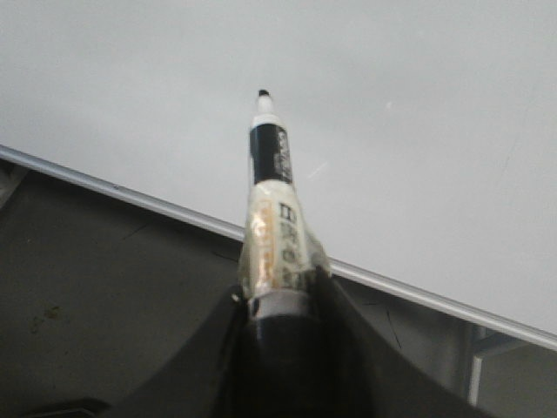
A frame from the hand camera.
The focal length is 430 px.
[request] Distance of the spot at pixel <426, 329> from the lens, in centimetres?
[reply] about 107.0 centimetres
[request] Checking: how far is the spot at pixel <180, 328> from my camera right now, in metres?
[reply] about 1.059 metres
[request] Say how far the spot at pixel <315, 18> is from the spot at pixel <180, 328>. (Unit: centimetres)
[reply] about 90.3 centimetres
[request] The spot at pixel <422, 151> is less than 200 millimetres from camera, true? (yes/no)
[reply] no
